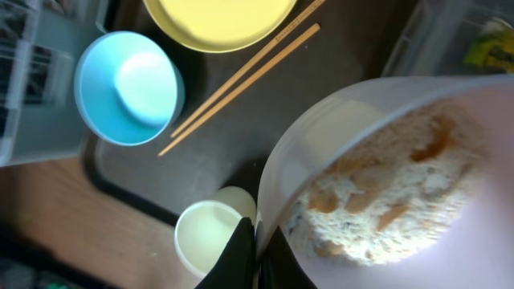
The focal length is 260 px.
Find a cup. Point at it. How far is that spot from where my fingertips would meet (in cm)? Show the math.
Where the fingertips would meet: pixel (254, 239), depth ≈ 9.5 cm
Cup: pixel (207, 221), depth ≈ 30.4 cm
Forward = object depth - fingertip depth = 30.4 - 9.5 = 20.9 cm
Right of the fingertips ≈ -5.5 cm
Down from the fingertips ≈ 5.7 cm
Distance = √(forward² + right² + down²) = √(20.9² + (-5.5)² + 5.7²) = 22.4 cm
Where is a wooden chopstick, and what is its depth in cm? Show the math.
Pixel: (315, 28)
Edge pixels: (158, 155), (318, 25)
Apparent span = √((318 - 158)² + (155 - 25)²) = 206 px
Physical span ≈ 24.3 cm
Depth = focal length × physical span / apparent span = 260 × 24.3 / 206 = 30.7 cm
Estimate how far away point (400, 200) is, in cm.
12.1
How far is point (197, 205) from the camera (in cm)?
26.0
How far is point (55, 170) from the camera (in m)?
0.359
